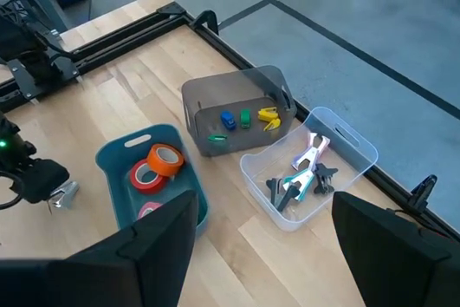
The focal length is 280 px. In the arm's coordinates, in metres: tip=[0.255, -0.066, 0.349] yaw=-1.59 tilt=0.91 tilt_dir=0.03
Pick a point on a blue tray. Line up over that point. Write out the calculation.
Blue tray: at (118, 156)
Going straight down, the gripper lands at: (262, 295)
Offset right in the picture ≈ -0.247 m
Offset up in the picture ≈ 0.214 m
Picture right, in the arm's axes = (cos(yaw), sin(yaw)) = (cos(-1.59), sin(-1.59)) = (-0.019, -1.000)
Picture up, in the arm's axes = (-sin(yaw), cos(yaw)) = (1.000, -0.019)
Move = offset right * picture right + offset up * picture up = -0.247 * (-0.019, -1.000) + 0.214 * (1.000, -0.019) = (0.219, 0.243) m
New position = tip + move = (0.255, -0.066) + (0.219, 0.243) = (0.474, 0.177) m
Length of the move = sqrt(0.219^2 + 0.243^2) = 0.327 m
Lined up before the move (within 0.02 m)? 0.327 >= 0.02, so no
